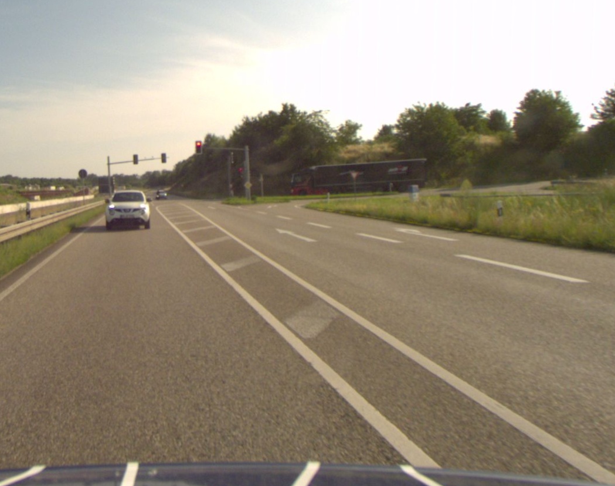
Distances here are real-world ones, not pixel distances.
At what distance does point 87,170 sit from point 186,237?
18933 millimetres

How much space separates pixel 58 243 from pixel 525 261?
40.0 feet

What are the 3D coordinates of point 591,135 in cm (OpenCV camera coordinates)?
(3732, -1568, 9158)

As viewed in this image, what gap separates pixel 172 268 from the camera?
1074 cm

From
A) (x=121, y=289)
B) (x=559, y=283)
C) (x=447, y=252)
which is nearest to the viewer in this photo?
(x=121, y=289)

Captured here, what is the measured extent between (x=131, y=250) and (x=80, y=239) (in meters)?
4.34

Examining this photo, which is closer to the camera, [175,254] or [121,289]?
[121,289]

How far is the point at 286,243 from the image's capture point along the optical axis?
51.5 ft

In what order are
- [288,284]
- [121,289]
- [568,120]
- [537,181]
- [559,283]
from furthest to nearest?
[568,120]
[537,181]
[559,283]
[288,284]
[121,289]

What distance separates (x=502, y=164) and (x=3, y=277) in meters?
82.8

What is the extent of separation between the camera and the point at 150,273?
10.2m

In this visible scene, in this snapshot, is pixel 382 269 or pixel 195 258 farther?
pixel 195 258

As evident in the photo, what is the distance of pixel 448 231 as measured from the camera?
20569 millimetres

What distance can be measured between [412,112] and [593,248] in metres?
72.4

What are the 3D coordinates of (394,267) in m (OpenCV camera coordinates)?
(1.46, 0.45, 11.59)

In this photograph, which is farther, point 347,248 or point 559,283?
point 347,248

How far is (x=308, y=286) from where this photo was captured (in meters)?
9.19

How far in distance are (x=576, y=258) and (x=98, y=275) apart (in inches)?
395

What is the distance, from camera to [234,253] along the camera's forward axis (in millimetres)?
13233

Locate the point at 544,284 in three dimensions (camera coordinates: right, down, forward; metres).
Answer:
(3.42, 0.59, 10.12)

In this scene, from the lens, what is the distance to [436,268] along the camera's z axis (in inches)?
451

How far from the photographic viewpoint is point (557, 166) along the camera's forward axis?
280 ft

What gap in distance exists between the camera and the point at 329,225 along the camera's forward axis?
902 inches
